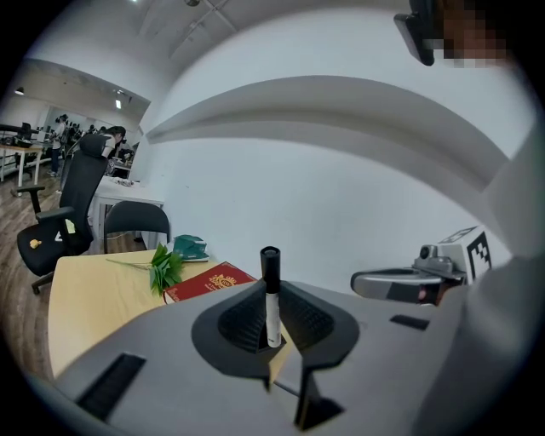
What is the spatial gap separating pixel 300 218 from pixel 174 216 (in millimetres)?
900

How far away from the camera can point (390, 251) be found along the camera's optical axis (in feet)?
0.949

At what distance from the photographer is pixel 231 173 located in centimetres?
57.0

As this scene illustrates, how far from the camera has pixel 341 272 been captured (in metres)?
0.350

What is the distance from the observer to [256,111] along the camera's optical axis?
52.9 cm

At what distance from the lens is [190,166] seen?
2.501ft

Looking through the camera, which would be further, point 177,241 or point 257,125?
point 257,125

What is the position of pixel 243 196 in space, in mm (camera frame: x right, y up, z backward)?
(-121, 93, -528)

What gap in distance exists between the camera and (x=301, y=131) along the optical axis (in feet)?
1.406

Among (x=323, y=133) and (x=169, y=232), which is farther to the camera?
(x=169, y=232)

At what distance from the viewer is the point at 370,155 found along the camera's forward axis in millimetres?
322

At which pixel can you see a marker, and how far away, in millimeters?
[270,298], 110 millimeters

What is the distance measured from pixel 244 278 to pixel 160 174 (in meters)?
1.441

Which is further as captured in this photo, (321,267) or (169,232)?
(169,232)

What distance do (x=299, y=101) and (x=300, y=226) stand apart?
0.467 m

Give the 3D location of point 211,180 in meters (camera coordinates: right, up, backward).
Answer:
(-0.322, 0.200, -0.635)

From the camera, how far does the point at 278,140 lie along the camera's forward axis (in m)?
0.469

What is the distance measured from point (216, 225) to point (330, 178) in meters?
0.526
